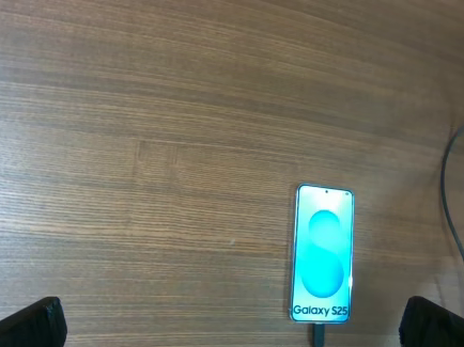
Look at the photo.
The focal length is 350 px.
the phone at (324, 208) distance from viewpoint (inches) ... 15
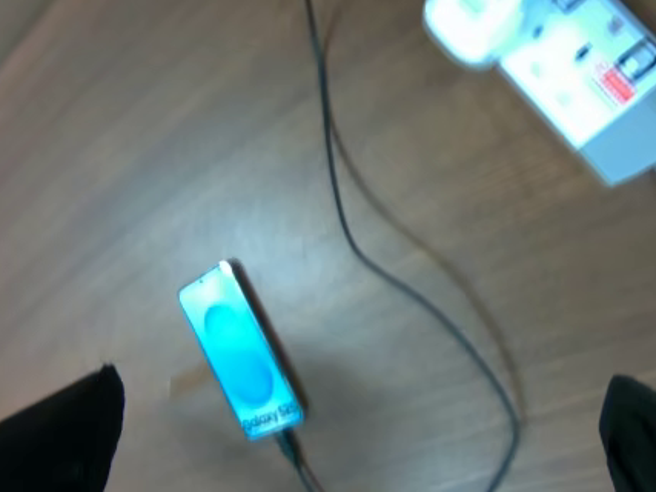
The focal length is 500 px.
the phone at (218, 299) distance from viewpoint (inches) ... 17
